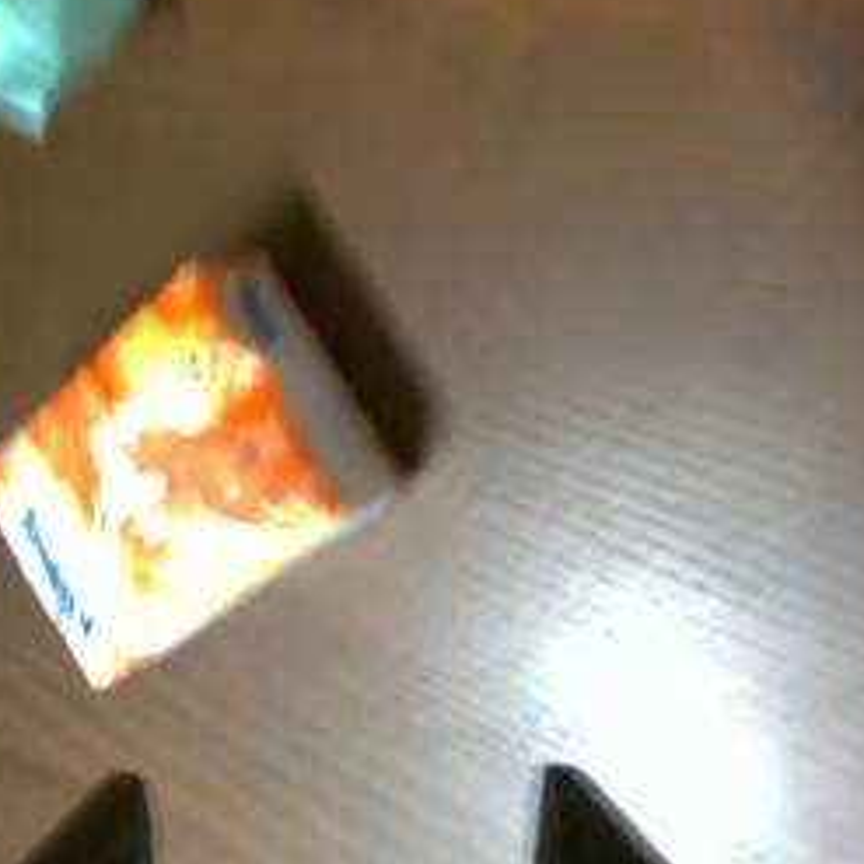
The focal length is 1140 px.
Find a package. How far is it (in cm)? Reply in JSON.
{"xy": [194, 463], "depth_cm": 19.7}
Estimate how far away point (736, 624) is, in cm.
18.5
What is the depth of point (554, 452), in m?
0.195
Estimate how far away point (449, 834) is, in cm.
22.4
